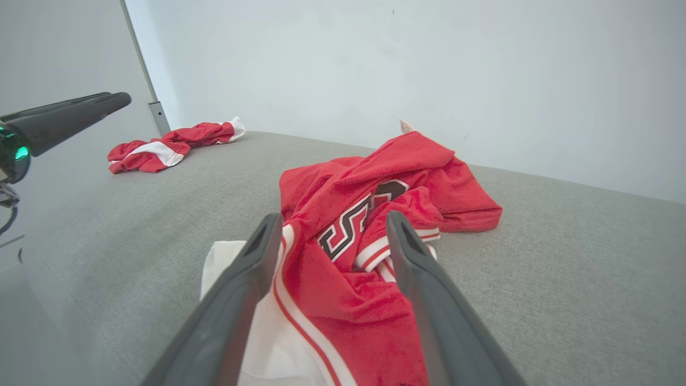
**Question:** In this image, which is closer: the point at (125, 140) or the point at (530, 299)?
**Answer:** The point at (530, 299)

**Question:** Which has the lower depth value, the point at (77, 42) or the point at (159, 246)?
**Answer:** The point at (159, 246)

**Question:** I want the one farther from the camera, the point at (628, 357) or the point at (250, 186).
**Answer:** The point at (250, 186)

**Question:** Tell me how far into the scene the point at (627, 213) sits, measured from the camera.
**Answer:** 29.9 centimetres

